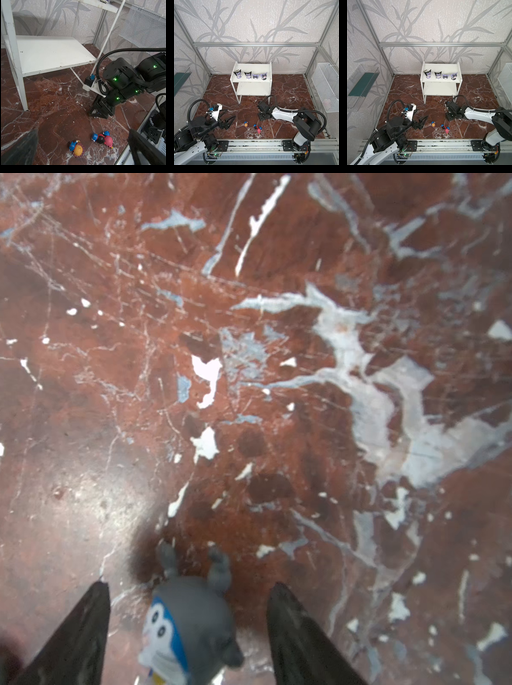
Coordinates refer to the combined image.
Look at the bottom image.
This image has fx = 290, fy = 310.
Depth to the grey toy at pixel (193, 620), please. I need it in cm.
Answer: 8.5 cm, roughly.
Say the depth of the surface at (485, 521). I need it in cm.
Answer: Looks like 11.1 cm.
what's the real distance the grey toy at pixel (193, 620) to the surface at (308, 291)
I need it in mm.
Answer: Roughly 104 mm in a straight line.
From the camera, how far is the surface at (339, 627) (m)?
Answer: I'd say 0.110 m.
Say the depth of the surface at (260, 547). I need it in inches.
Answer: Looks like 4.2 in.
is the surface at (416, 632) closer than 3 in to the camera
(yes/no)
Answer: No
